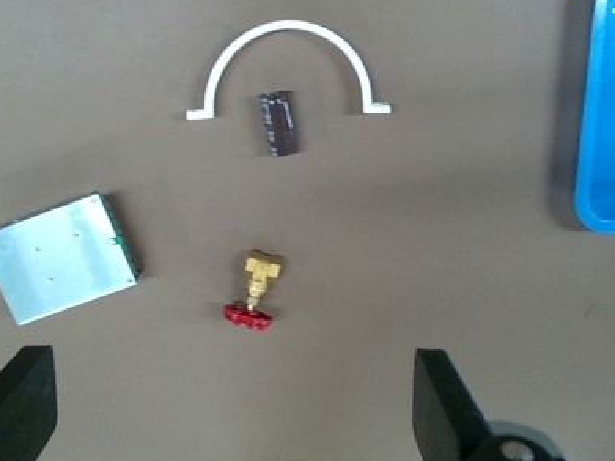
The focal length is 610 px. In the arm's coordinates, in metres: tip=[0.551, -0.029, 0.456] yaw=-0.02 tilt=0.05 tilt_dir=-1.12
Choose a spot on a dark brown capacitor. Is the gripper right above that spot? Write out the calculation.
Dark brown capacitor: at (276, 121)
Where the gripper would land: (251, 151)
Offset right in the image ≈ 0.024 m
Offset up in the image ≈ 0.031 m
Image right, in the arm's axes = (cos(yaw), sin(yaw)) = (cos(-0.02), sin(-0.02)) = (1.000, -0.020)
Image up, in the arm's axes = (-sin(yaw), cos(yaw)) = (0.020, 1.000)
Move = offset right * image right + offset up * image up = 0.024 * (1.000, -0.020) + 0.031 * (0.020, 1.000) = (0.025, 0.031) m
New position = tip + move = (0.551, -0.029) + (0.025, 0.031) = (0.576, 0.002) m
Length of the move = sqrt(0.025^2 + 0.031^2) = 0.040 m
Lined up (within 0.02 m)? 0.040 >= 0.02, so no
